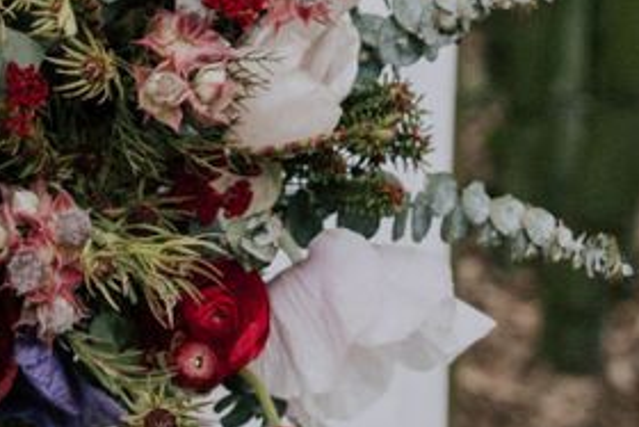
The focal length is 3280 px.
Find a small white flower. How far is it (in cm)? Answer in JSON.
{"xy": [359, 325], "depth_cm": 121.9}
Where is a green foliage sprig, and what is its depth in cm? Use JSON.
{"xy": [505, 227], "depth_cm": 122.9}
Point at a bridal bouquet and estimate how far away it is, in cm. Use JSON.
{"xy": [35, 92], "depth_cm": 116.0}
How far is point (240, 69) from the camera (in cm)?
117.4
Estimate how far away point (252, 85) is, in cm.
117.6
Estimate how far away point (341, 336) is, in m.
1.227
